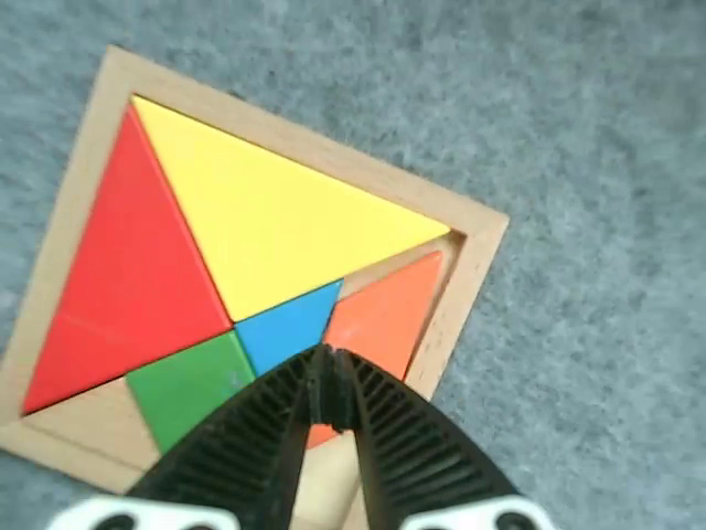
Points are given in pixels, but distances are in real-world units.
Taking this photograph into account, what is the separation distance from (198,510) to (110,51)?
122 mm

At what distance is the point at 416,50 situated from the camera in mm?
146

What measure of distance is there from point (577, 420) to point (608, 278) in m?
0.045

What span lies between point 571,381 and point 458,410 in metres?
0.036

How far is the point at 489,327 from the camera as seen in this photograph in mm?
154

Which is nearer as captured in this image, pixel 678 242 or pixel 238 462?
pixel 238 462

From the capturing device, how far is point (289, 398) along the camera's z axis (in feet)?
0.344

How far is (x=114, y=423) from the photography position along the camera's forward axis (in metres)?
0.147

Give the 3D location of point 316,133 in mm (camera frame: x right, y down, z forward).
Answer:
(-14, -37, 140)

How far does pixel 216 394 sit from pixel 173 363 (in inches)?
0.60

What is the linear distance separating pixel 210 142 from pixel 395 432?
9.4 centimetres

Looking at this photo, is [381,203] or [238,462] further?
[381,203]

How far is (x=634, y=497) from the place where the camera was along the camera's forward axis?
159 millimetres

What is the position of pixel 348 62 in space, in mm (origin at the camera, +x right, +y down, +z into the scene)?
(-5, -60, 146)

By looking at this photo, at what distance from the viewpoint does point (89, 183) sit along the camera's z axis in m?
0.140

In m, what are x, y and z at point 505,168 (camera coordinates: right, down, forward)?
(0.042, -0.029, 0.150)

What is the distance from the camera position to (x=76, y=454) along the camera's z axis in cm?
14.9

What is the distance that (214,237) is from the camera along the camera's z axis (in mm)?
141

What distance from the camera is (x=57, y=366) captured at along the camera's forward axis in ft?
0.476
